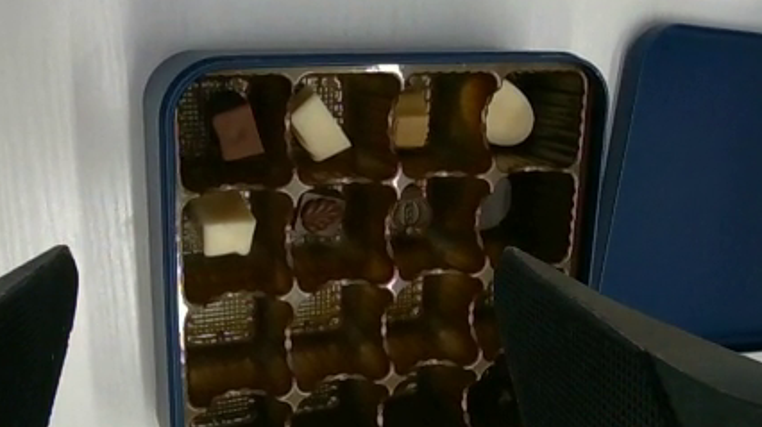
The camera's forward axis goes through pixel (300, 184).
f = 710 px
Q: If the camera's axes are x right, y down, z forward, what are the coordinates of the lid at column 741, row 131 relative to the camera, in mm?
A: [248, -30, 391]
